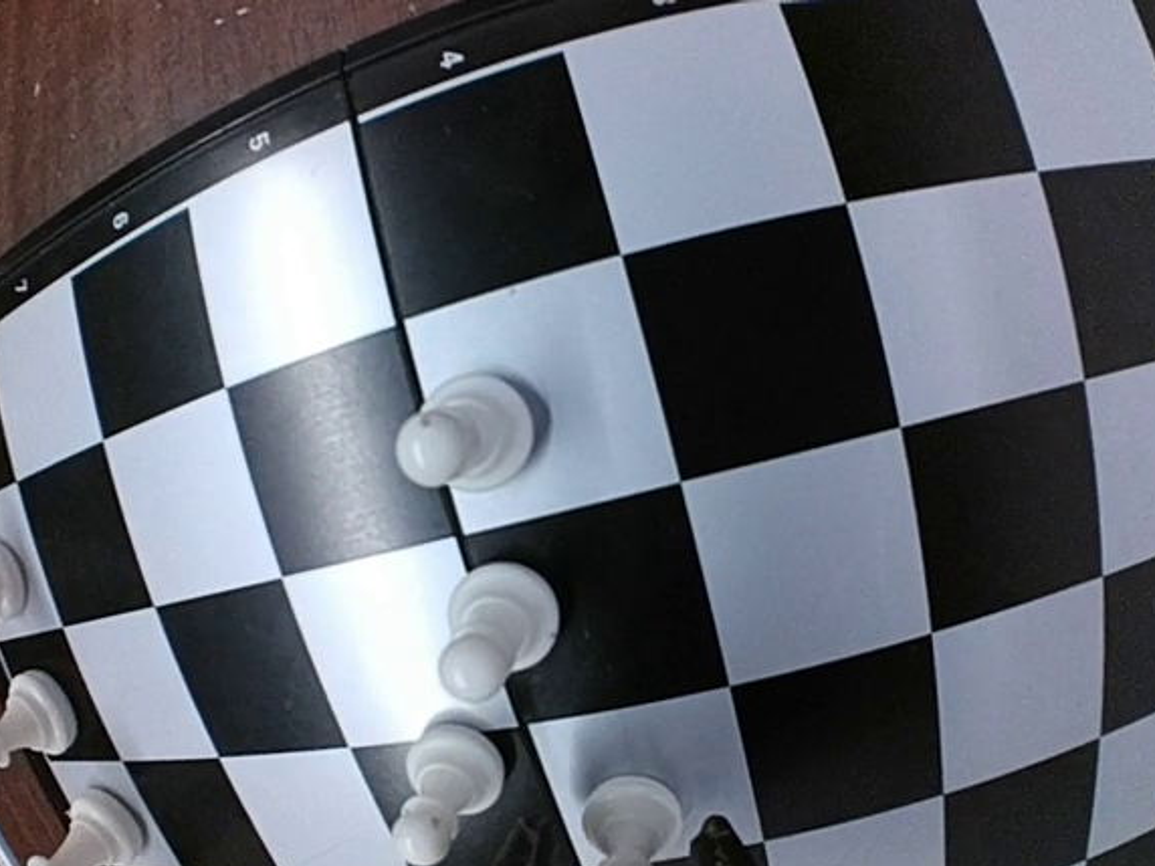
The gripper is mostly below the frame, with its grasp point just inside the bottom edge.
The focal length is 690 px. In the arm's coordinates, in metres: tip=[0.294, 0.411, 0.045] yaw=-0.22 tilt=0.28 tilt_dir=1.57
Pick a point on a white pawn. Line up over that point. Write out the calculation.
White pawn: pixel (631, 812)
Spot straight below the gripper: (623, 846)
Offset right in the image ≈ 0.002 m
Offset up in the image ≈ 0.002 m
Image right, in the arm's axes = (cos(yaw), sin(yaw)) = (cos(-0.22), sin(-0.22)) = (0.976, -0.218)
Image up, in the arm's axes = (-sin(yaw), cos(yaw)) = (0.218, 0.976)
Move = offset right × image right + offset up × image up = 0.002 × (0.976, -0.218) + 0.002 × (0.218, 0.976) = (0.002, 0.002) m
Target = tip + move = (0.294, 0.411) + (0.002, 0.002) = (0.296, 0.413) m
Distance to move = √(0.002² + 0.002²) = 0.003 m
Lined up before moving (within 0.02 m)? 0.003 < 0.02, so yes
